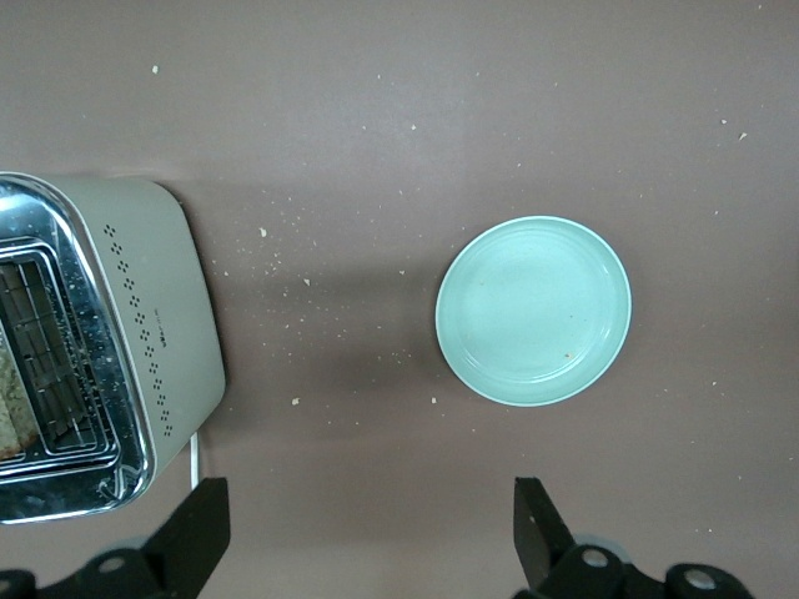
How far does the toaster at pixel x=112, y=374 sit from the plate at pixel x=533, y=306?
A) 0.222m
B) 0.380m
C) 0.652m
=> B
